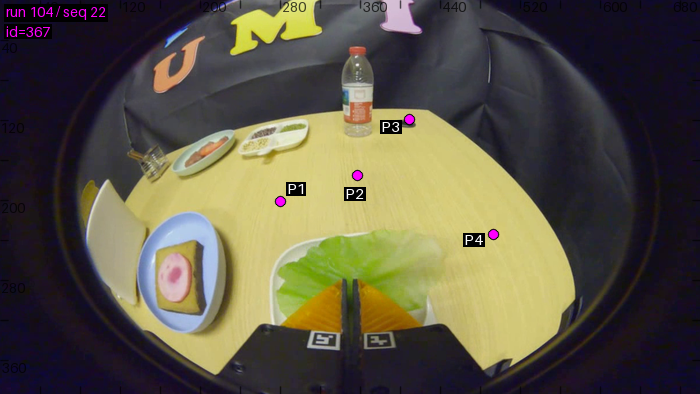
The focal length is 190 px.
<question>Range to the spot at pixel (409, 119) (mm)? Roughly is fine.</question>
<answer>The camera is 483 millimetres from the spot at pixel (409, 119).</answer>
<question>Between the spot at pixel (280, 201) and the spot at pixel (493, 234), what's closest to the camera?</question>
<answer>Going with the spot at pixel (493, 234).</answer>
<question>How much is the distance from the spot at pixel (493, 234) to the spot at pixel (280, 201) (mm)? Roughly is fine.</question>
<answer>About 302 millimetres.</answer>
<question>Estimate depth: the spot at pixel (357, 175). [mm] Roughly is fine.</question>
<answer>Approximately 296 millimetres.</answer>
